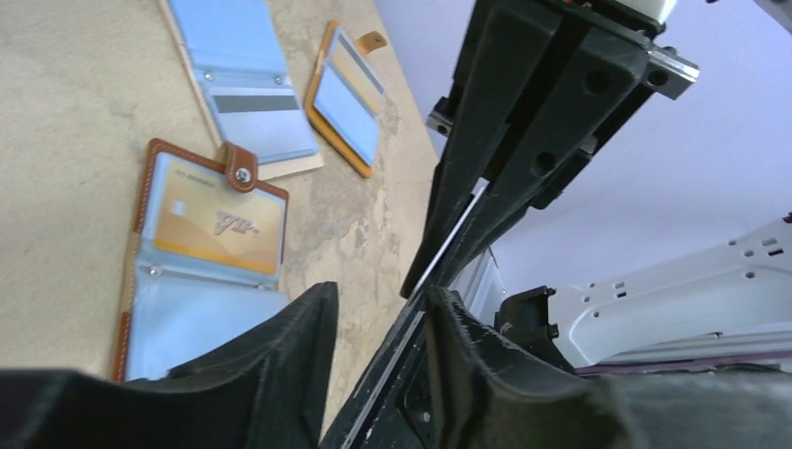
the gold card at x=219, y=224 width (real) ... 2.0 inches
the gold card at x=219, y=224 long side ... 3.3 inches
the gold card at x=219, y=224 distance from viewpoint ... 10.0 inches
